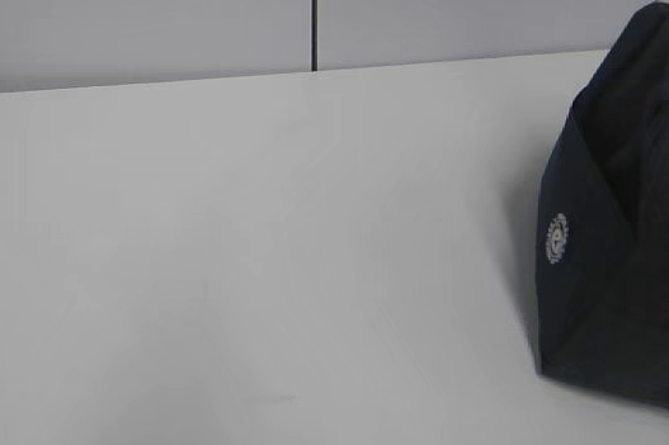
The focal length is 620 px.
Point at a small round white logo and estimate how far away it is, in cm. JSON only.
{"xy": [557, 230], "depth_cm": 41.1}
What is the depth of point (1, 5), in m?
0.64
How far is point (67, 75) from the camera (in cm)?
69.3
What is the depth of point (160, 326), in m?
0.43
